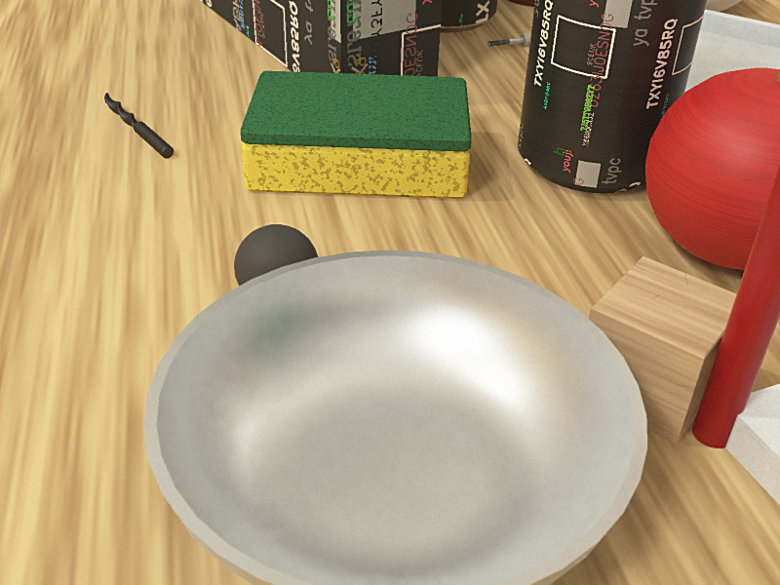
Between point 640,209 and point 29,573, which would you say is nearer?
point 29,573

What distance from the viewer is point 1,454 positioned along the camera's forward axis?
0.239 metres

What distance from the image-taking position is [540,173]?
0.361 m

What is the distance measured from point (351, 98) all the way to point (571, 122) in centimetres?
9.0

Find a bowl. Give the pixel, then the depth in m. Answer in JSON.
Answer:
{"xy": [395, 425], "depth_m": 0.246}

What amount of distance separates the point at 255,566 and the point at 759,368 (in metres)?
0.140

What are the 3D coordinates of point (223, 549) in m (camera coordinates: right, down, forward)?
(-0.034, 0.052, 0.178)

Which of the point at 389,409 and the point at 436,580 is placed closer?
the point at 436,580

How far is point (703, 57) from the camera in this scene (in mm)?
468

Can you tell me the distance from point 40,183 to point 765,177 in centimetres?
27.1

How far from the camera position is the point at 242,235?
0.327 m

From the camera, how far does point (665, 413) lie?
9.65 inches

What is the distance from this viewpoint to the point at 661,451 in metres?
0.246

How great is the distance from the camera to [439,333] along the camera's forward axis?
0.867 ft

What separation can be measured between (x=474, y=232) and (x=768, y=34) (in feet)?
0.848

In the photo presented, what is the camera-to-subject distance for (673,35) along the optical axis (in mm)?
315

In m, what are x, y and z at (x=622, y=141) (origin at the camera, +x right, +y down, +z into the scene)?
(0.090, -0.058, 0.337)

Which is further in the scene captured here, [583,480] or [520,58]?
[520,58]

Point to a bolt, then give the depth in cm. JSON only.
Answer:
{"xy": [521, 40], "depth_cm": 47.7}
